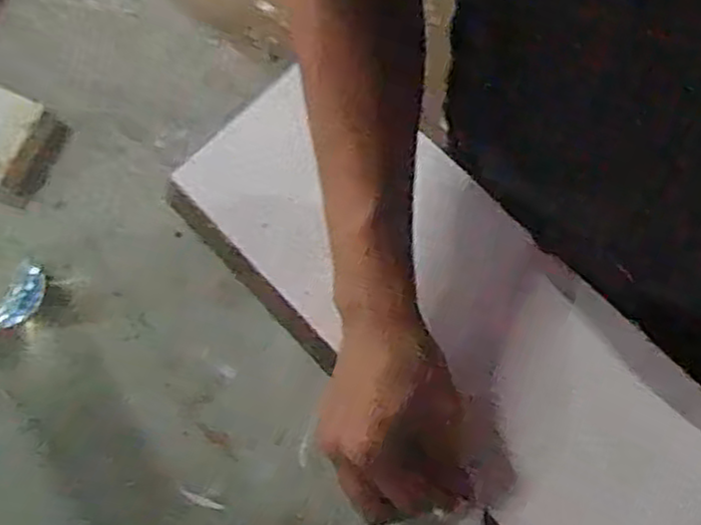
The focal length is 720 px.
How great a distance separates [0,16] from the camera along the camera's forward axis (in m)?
0.64

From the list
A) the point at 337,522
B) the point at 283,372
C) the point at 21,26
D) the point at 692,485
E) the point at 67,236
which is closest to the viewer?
the point at 692,485

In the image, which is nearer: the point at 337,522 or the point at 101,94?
the point at 337,522

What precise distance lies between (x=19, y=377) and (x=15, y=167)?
0.16 metres

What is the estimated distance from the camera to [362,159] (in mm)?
409

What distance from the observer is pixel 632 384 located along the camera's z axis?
409mm

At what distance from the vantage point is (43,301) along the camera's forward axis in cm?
54.7

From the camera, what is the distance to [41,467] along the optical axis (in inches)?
19.94

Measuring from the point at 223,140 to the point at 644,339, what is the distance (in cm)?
32.3

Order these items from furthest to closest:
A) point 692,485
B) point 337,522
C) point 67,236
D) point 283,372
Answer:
point 67,236
point 283,372
point 337,522
point 692,485

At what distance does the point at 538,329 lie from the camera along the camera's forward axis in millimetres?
441

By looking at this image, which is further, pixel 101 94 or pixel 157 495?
pixel 101 94

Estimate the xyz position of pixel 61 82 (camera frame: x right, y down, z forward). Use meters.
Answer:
(-0.216, -0.135, 0.608)

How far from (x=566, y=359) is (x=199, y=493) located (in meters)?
0.26

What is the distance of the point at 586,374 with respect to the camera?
42.3 cm

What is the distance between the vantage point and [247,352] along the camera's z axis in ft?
1.69

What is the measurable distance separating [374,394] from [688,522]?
19.2cm

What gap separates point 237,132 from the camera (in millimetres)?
549

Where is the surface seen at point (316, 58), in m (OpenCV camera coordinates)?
(-0.016, -0.109, 0.409)

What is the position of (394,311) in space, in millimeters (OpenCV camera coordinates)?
(26, 28, 404)

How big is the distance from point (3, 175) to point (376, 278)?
1.059 ft

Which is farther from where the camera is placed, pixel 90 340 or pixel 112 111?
pixel 112 111

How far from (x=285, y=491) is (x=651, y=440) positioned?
236 mm
